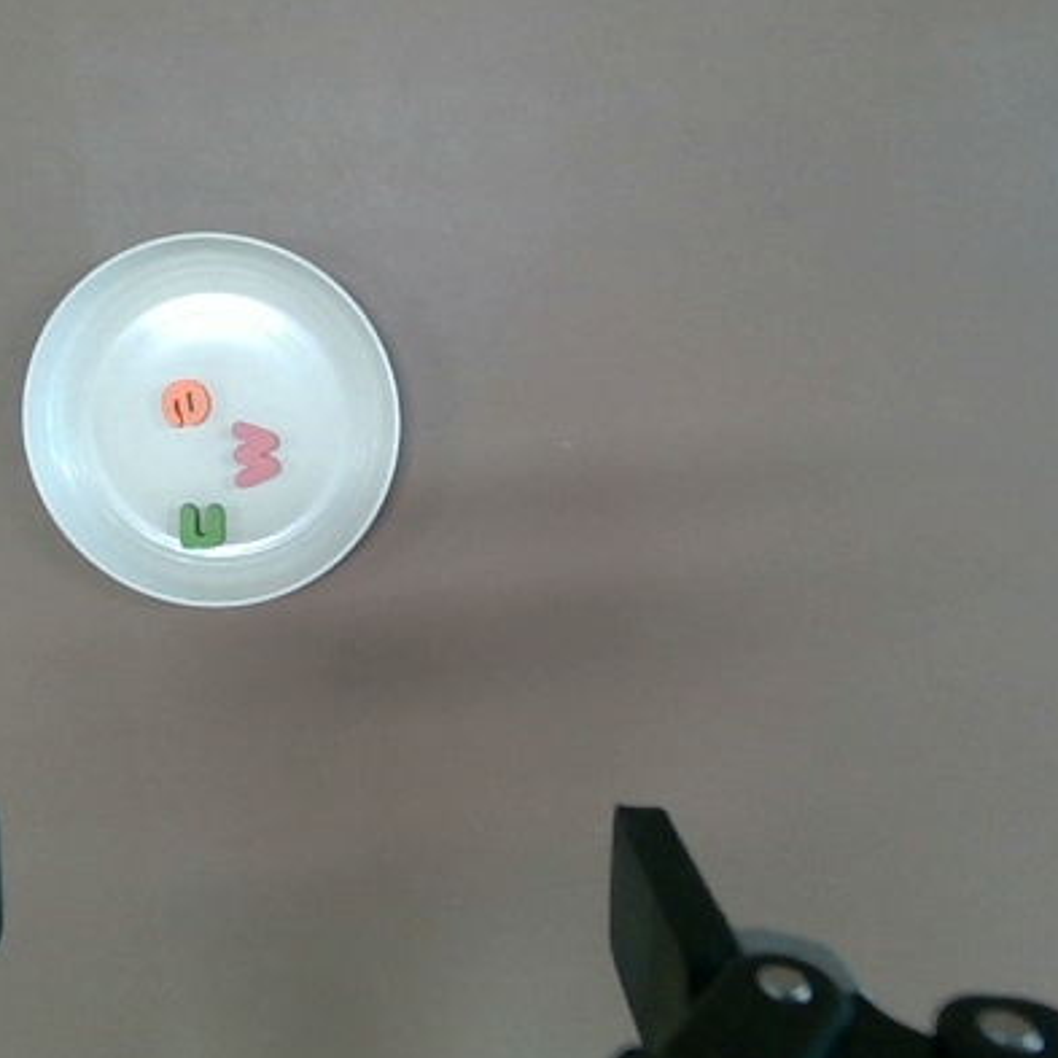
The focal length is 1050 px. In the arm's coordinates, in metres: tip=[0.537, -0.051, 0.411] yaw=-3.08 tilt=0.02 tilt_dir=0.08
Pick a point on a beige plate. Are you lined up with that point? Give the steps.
Beige plate: at (324, 378)
Where the gripper would land: (370, 473)
Error right in the picture ≈ -0.024 m
Error up in the picture ≈ 0.051 m
Picture right, in the arm's axes = (cos(yaw), sin(yaw)) = (cos(-3.08), sin(-3.08)) = (-0.998, -0.062)
Picture up, in the arm's axes = (-sin(yaw), cos(yaw)) = (0.062, -0.998)
Move = error right × picture right + error up × picture up = -0.024 × (-0.998, -0.062) + 0.051 × (0.062, -0.998) = (0.027, -0.049) m
Target = tip + move = (0.537, -0.051) + (0.027, -0.049) = (0.564, -0.100) m
Length of the move = √(0.027² + (-0.049)²) = 0.056 m
Lined up (within 0.02 m)? 0.056 ≥ 0.02, so no
